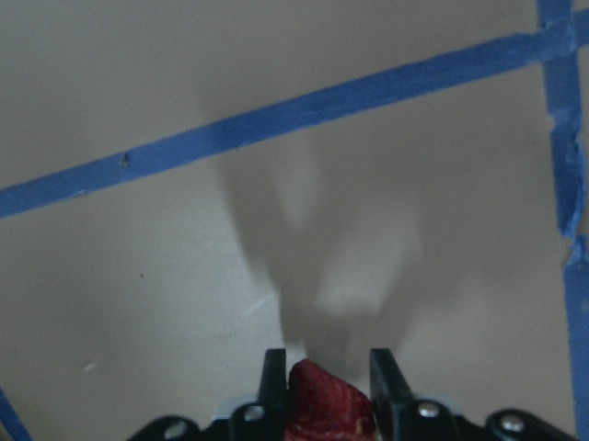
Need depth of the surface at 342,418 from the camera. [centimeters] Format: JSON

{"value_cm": 13.9}

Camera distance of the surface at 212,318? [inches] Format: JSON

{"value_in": 6.3}

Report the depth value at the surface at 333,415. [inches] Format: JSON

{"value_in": 5.5}

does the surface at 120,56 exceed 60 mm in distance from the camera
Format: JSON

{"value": true}

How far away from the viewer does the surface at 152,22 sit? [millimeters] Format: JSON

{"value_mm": 128}

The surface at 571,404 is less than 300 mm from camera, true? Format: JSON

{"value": true}

